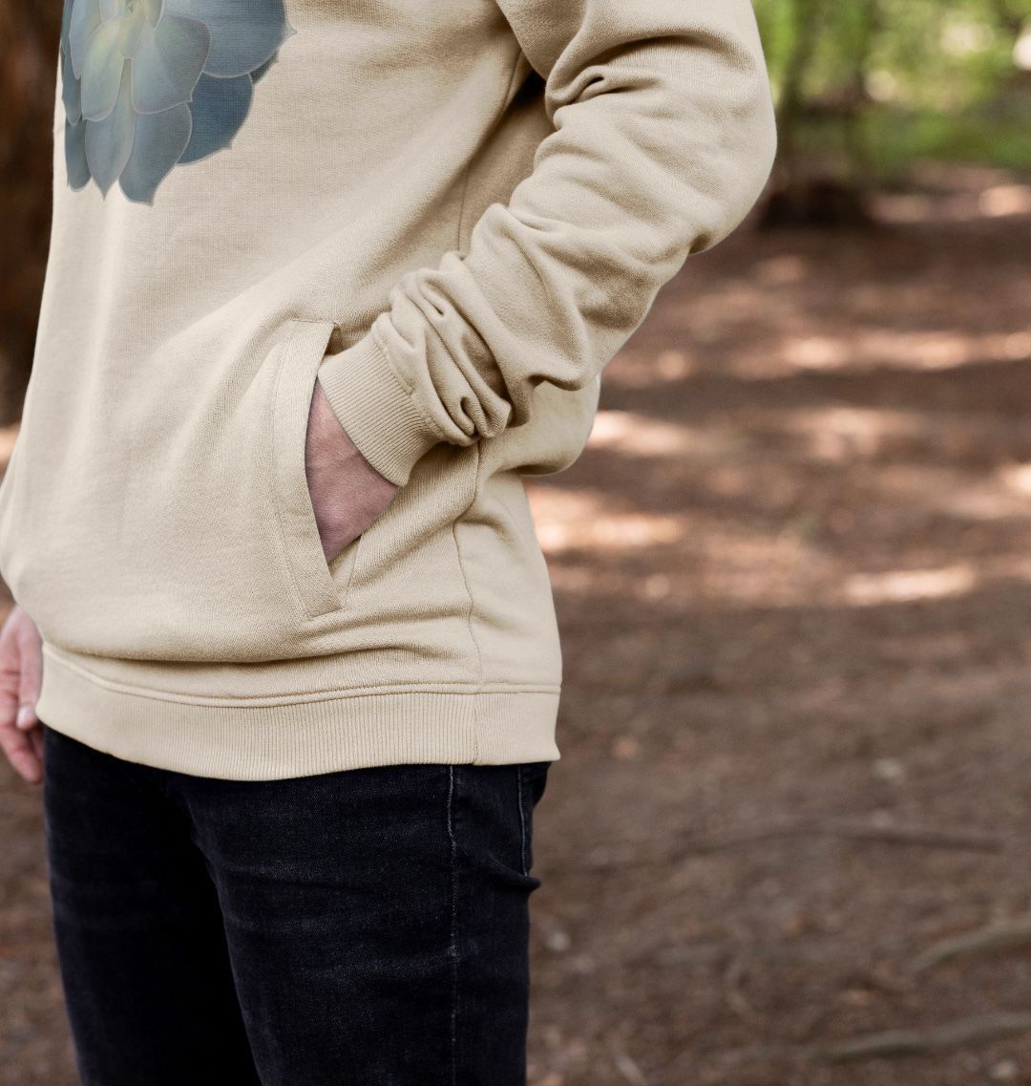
What's the physical length of the pocket opening, in cm?
Approximately 17 cm

What's the distance to the pocket opening from the camera position, in cm?
Approximately 122 cm

Please report the distance between the lens and the ribbed hem at [296, 728]. I need it in cm.
Approximately 123 cm

